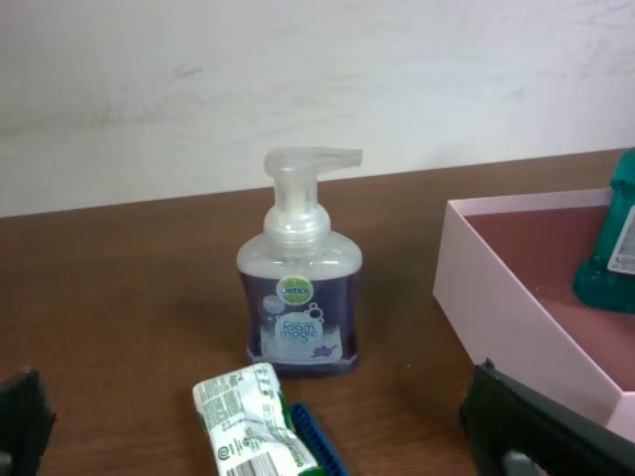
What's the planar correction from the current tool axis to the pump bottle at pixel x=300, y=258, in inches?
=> Right by 1.0 in; down by 2.2 in.
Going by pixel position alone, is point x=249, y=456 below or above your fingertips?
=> Below.
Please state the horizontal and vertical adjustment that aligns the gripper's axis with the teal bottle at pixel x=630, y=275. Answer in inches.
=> Right by 11.1 in; down by 3.7 in.
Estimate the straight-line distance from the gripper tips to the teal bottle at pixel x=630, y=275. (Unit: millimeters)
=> 361 mm.
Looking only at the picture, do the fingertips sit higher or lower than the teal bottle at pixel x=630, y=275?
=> Lower.
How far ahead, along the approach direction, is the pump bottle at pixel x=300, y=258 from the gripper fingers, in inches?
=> 6.3 in.
